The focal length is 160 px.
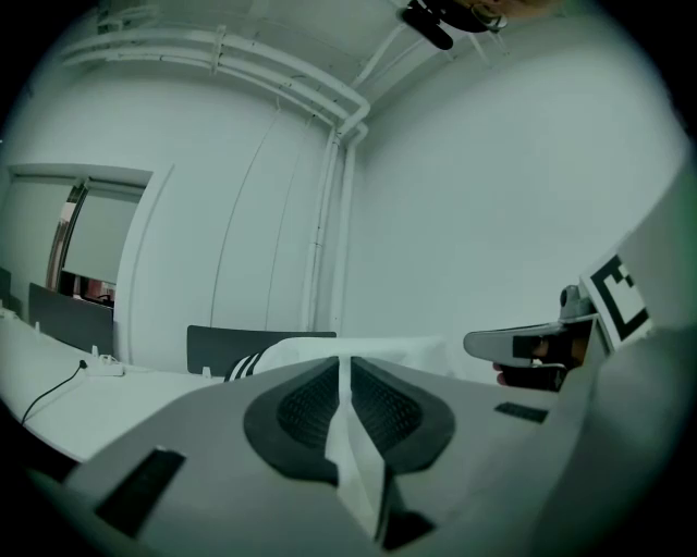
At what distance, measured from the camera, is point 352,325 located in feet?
3.950

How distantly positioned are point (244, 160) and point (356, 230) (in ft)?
3.190

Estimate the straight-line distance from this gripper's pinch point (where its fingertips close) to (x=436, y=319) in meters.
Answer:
0.829

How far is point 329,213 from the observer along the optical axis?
1201mm

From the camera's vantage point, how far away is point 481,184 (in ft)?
2.159

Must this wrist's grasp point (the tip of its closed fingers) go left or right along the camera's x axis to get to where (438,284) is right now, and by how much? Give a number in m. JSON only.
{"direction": "right", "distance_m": 0.469}

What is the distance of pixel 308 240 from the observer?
102.0cm

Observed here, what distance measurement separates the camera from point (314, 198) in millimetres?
1128

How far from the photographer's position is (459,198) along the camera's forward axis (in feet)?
2.501

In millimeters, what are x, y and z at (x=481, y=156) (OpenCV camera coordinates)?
(752, -687, 646)

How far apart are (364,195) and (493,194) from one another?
107.0 centimetres

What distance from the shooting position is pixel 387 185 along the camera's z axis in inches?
48.78

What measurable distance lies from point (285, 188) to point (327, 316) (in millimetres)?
924

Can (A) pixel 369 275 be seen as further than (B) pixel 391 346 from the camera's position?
Yes

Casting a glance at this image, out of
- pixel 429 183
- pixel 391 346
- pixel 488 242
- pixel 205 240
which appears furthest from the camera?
pixel 429 183

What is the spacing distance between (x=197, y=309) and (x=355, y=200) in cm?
137.9

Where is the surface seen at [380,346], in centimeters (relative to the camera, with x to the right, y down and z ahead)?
(3.4, 7.4, 16.6)

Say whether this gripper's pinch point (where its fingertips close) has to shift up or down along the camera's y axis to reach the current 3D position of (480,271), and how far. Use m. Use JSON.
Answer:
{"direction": "up", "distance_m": 0.081}

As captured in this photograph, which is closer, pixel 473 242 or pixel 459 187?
pixel 473 242

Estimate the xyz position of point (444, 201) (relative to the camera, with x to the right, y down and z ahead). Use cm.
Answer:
(56.4, -44.4, 83.3)

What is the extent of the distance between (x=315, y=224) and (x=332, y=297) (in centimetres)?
49.8

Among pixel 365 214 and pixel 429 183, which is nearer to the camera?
pixel 429 183

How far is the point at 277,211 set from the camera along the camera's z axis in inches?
37.95

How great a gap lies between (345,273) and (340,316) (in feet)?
1.010

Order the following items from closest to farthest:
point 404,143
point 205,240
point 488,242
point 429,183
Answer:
point 488,242, point 205,240, point 429,183, point 404,143

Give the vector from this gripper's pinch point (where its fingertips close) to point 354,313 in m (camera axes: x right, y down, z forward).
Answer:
(0.037, 0.224, 1.117)

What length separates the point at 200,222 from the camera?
2.275 feet
